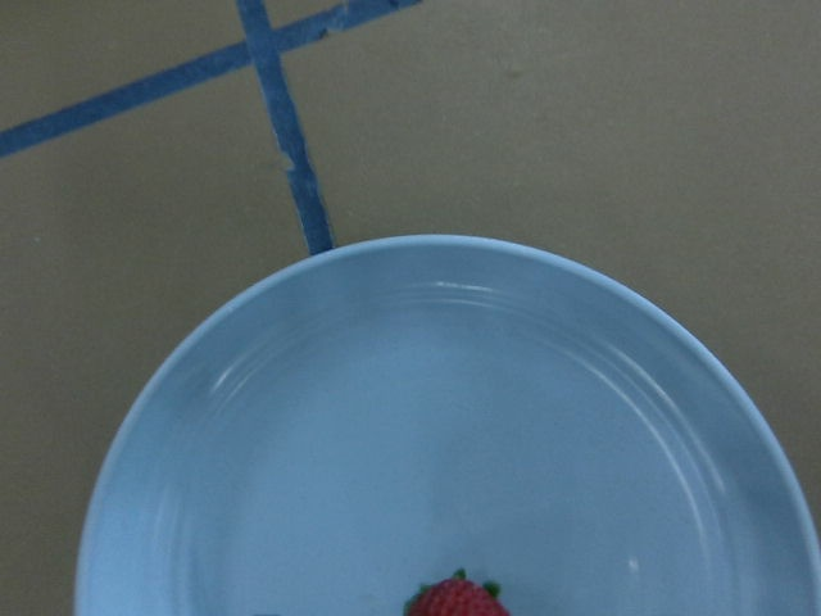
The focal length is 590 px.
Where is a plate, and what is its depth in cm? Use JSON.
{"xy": [406, 411], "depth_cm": 18.7}
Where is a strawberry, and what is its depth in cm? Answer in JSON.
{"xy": [452, 597], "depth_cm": 17.6}
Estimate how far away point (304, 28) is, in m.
0.21
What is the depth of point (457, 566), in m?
0.18
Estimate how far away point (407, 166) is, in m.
0.20
